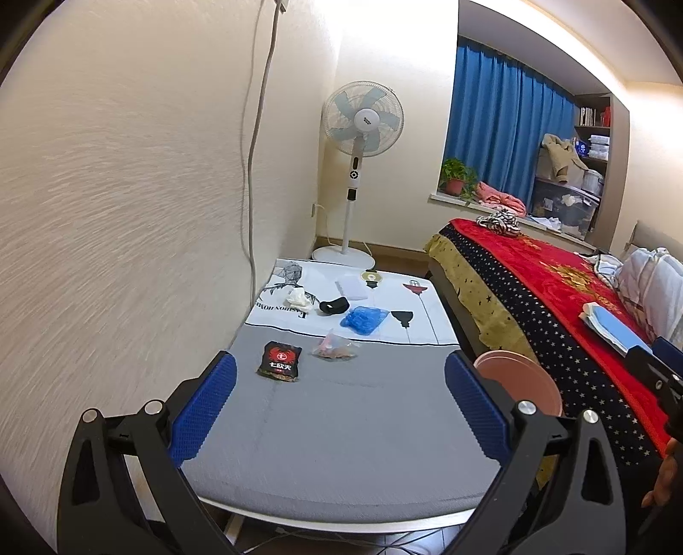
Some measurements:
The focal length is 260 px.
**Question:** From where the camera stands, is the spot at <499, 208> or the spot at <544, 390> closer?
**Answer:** spot at <544, 390>

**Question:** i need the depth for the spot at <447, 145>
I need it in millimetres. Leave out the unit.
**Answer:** 2052

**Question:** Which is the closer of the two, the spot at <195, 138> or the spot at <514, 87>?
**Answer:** spot at <195, 138>

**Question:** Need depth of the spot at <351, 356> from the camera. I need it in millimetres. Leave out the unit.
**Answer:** 490

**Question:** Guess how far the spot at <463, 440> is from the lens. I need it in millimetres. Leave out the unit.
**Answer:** 324

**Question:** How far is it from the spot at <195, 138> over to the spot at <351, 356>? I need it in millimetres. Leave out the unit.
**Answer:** 444

